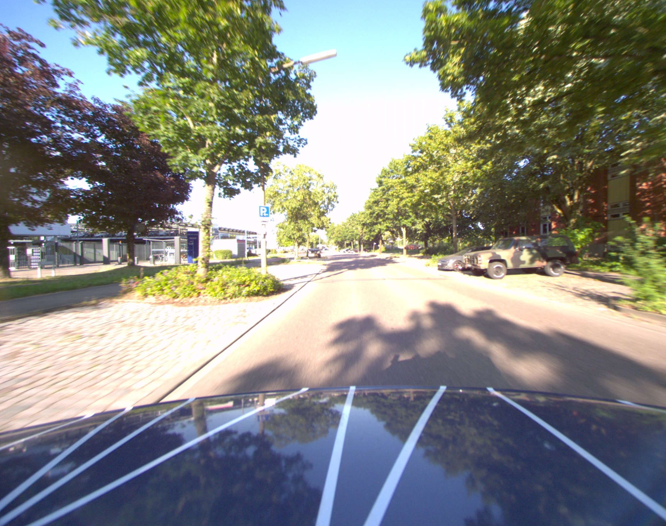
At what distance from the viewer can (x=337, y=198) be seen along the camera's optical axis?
91.5 ft

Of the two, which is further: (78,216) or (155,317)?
(78,216)

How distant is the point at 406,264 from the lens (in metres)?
24.9

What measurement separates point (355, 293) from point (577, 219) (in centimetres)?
1644

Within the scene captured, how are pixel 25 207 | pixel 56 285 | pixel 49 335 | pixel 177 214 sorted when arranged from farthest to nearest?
pixel 177 214
pixel 25 207
pixel 56 285
pixel 49 335

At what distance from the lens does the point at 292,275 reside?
16706 mm

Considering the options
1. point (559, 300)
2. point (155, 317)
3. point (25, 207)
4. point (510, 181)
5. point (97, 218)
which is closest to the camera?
point (155, 317)

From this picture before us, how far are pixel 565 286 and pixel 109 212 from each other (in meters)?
24.3

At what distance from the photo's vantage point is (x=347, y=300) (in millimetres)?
8785

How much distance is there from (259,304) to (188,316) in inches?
75.1

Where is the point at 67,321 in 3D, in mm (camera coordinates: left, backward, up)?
(5995, -6656, -1328)

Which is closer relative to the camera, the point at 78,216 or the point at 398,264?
the point at 78,216

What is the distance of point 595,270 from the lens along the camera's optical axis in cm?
1293

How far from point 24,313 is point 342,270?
14.6 m

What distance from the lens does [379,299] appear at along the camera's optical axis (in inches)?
343

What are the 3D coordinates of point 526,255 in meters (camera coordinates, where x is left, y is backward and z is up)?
(-8.85, -11.50, 0.36)

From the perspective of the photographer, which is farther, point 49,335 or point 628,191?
point 628,191

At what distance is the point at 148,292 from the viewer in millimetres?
8392

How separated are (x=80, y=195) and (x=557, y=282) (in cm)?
2581

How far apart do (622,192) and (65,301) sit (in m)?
35.6

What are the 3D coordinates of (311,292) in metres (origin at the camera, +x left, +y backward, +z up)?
(0.78, -10.67, -1.13)

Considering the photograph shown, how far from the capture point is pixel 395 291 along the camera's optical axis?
10.1 metres

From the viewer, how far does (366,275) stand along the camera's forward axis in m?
15.8
